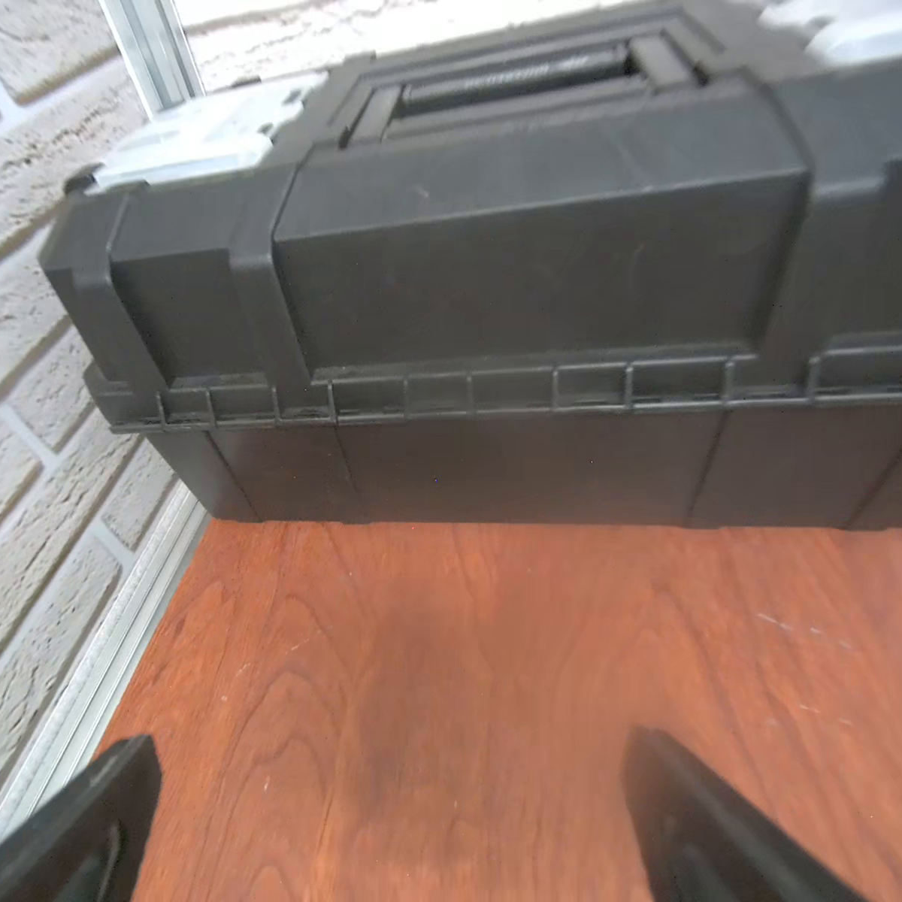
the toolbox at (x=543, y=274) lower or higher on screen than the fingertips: higher
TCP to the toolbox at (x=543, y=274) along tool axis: 0.123 meters
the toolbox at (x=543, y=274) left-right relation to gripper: right
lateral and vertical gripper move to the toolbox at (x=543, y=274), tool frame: right: 0.052 meters / up: 0.064 meters
